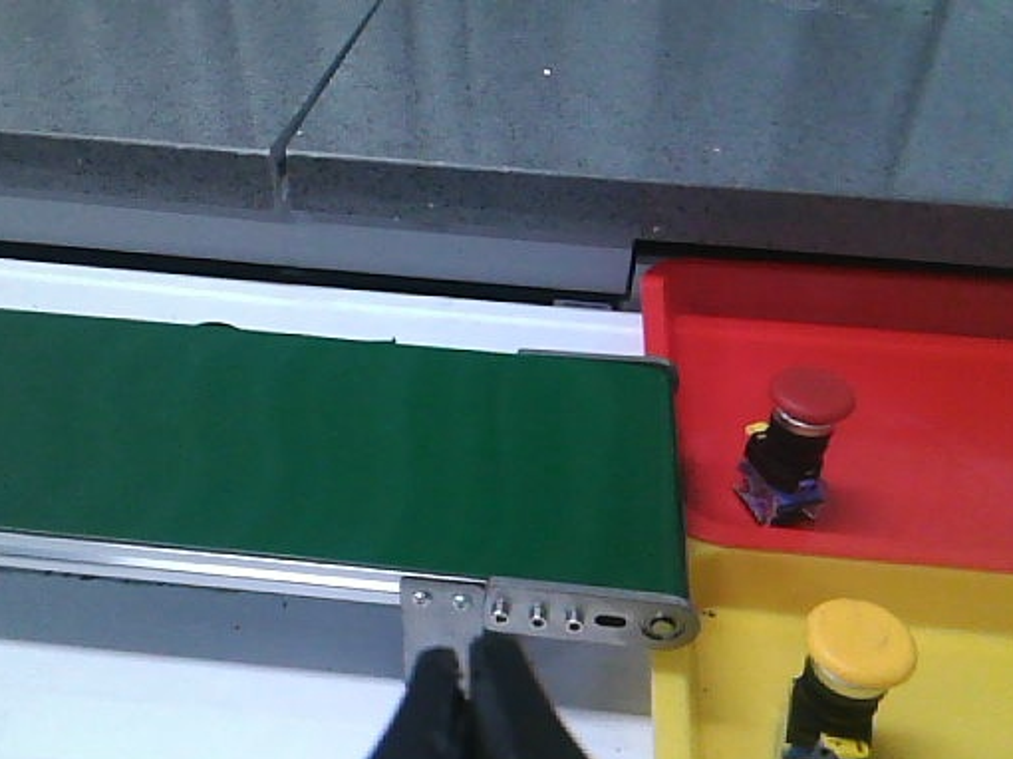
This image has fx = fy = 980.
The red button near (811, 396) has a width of 36 mm.
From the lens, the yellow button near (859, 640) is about 345 mm away.
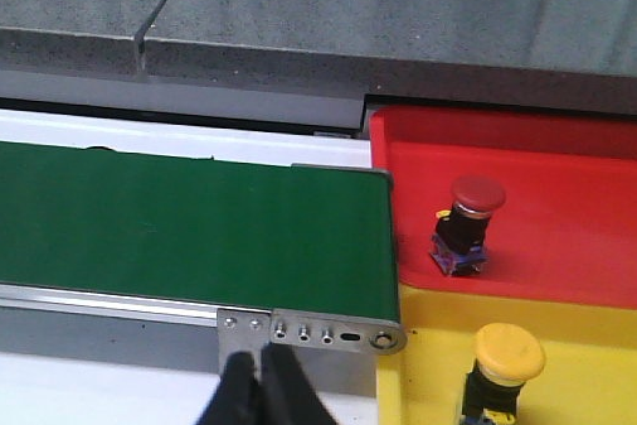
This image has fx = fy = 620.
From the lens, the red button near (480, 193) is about 445 mm away.
